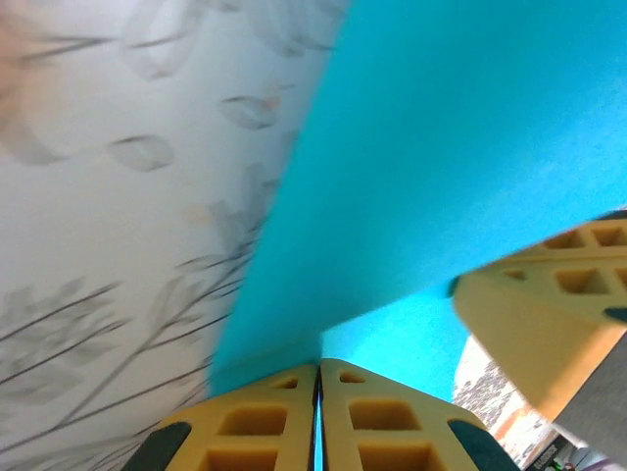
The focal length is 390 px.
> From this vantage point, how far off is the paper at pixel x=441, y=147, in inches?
3.0 in
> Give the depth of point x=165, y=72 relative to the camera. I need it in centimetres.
4.7 cm
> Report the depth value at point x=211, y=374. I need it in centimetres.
7.4 cm
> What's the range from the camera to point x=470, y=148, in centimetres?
8.1 cm
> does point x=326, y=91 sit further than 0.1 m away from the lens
nope
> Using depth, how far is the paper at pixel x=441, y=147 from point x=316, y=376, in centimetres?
5.4 cm
